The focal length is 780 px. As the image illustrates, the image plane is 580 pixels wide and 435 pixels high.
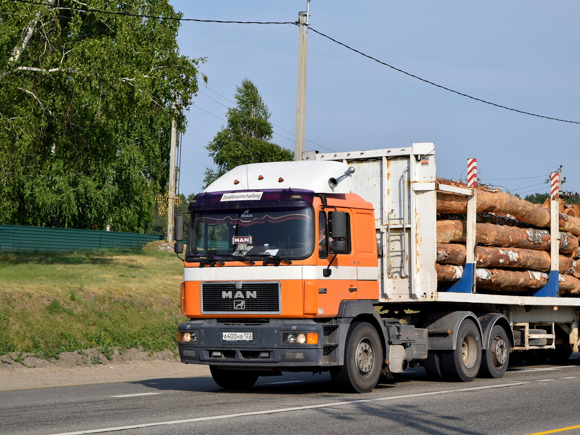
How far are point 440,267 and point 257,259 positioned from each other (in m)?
3.56

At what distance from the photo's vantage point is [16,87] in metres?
24.2

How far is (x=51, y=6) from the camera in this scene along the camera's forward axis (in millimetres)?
25363

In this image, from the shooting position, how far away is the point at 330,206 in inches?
436

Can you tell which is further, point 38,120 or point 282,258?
point 38,120

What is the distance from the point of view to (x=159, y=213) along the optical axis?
4911 centimetres

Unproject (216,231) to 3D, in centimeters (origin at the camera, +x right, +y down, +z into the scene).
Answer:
(-107, 21, 1139)

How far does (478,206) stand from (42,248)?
28.1 metres

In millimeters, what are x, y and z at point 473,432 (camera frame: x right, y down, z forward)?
(1885, 2212, 8027)

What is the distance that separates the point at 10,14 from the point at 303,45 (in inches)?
392

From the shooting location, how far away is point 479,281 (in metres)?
13.9

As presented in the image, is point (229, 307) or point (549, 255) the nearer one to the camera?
point (229, 307)

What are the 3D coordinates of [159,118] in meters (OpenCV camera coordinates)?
(-8.40, -6.35, 50.30)

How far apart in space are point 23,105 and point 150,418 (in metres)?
18.5

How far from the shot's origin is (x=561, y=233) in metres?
16.6

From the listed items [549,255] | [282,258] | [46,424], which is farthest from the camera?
[549,255]

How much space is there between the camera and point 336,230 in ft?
35.1

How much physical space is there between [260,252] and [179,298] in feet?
41.2

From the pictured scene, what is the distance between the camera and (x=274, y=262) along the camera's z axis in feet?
35.2

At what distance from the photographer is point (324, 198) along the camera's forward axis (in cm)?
1100

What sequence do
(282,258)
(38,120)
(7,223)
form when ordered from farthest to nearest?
1. (7,223)
2. (38,120)
3. (282,258)

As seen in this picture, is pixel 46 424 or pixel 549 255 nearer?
pixel 46 424

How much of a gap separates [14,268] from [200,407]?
16.8 metres
